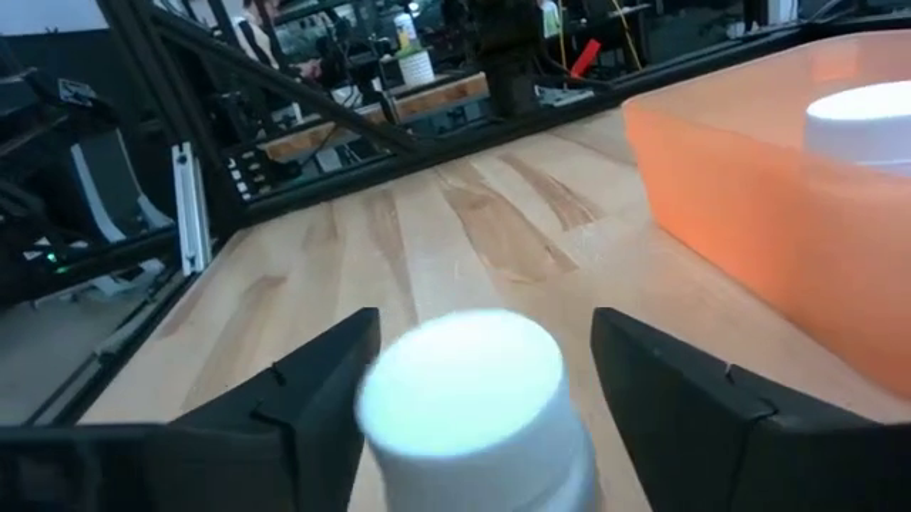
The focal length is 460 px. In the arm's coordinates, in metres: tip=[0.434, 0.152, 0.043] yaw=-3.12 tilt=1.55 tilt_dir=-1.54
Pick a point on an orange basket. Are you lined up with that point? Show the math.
Orange basket: at (794, 218)
Going straight down, the gripper lands at: (557, 499)
Error right in the picture ≈ 0.097 m
Error up in the picture ≈ 0.045 m
Picture right, in the arm's axes = (cos(yaw), sin(yaw)) = (cos(-3.12), sin(-3.12)) = (-1.000, -0.022)
Picture up, in the arm's axes = (-sin(yaw), cos(yaw)) = (0.022, -1.000)
Move = error right * picture right + error up * picture up = 0.097 * (-1.000, -0.022) + 0.045 * (0.022, -1.000) = (-0.096, -0.047) m
Goal = tip + move = (0.434, 0.152) + (-0.096, -0.047) = (0.338, 0.105) m
Length of the move = sqrt((-0.096)^2 + (-0.047)^2) = 0.107 m
Lined up (within 0.02 m)? 0.107 >= 0.02, so no
